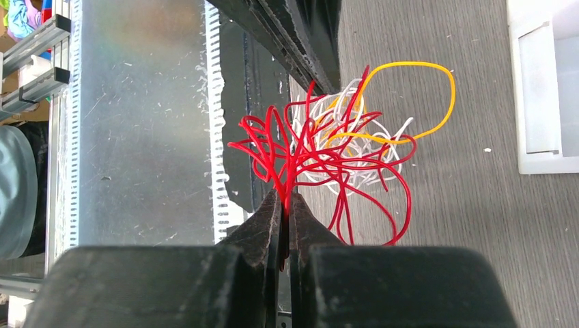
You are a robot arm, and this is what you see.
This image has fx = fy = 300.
- How far back from the lens is pixel 22,269?
(A) 135.8 centimetres
(B) 82.4 centimetres
(C) 30.3 centimetres
(D) 50.0 centimetres
- B
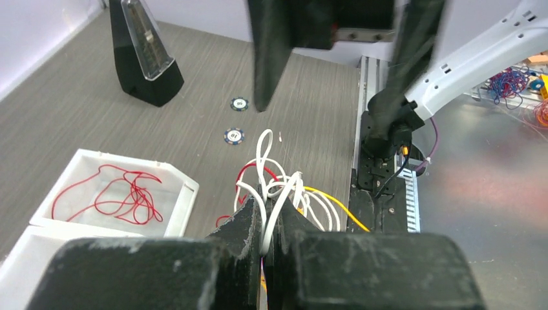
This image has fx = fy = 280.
- How far back from the lens is pixel 156,163?
(A) 41.8 centimetres
(B) 89.8 centimetres
- A
